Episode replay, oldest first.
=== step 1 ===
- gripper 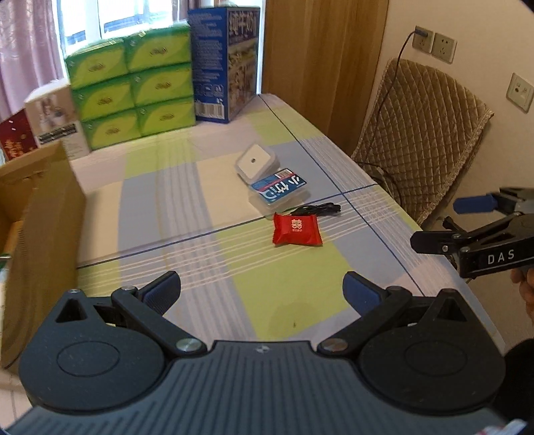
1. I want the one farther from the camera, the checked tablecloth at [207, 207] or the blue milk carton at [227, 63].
Farther: the blue milk carton
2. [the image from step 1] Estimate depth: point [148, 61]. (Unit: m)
Close to 0.390m.
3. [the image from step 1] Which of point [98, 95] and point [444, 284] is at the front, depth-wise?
Point [444, 284], it seems.
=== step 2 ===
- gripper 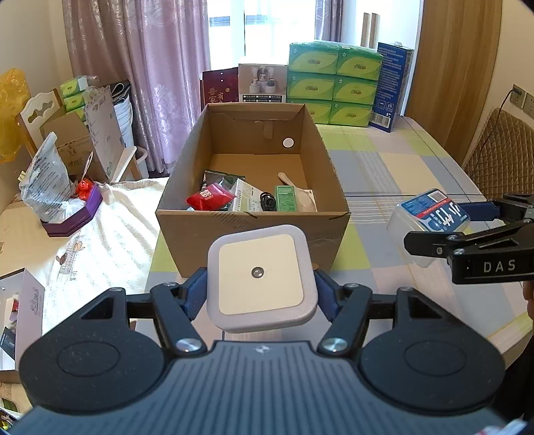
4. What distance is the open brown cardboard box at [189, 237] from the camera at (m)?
Depth: 0.272m.
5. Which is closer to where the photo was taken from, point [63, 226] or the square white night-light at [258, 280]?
The square white night-light at [258, 280] is closer to the camera.
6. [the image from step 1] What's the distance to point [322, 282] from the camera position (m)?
Maybe 0.295m.
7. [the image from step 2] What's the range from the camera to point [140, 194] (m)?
About 0.879m.
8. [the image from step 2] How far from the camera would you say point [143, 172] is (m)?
I'd say 1.518m.
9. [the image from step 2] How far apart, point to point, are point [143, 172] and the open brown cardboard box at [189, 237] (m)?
About 1.465m apart.
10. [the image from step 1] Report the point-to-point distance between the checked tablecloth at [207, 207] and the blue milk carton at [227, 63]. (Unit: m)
Around 0.316m.
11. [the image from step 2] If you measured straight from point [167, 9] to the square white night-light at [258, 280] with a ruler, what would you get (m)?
Approximately 1.650m.
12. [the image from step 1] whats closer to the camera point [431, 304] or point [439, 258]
Point [431, 304] is in front.
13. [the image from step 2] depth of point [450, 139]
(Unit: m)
I'd estimate 0.874m.
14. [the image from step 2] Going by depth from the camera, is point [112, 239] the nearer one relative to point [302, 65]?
No.
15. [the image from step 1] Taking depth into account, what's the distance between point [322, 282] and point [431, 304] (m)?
About 0.231m apart.
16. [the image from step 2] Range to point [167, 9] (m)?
Point [167, 9] sits about 1.041m away.
